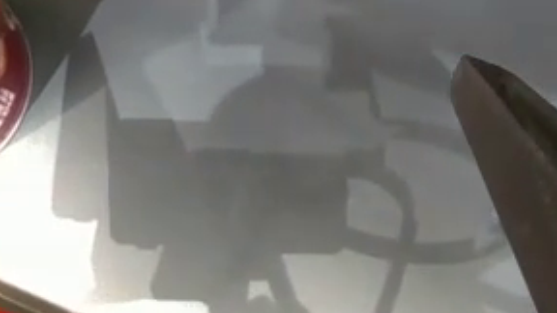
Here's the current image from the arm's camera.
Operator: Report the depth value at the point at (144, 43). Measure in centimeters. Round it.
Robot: 21 cm
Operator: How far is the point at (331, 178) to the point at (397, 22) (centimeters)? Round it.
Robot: 6 cm
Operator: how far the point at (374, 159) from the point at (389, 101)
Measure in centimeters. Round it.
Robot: 2 cm
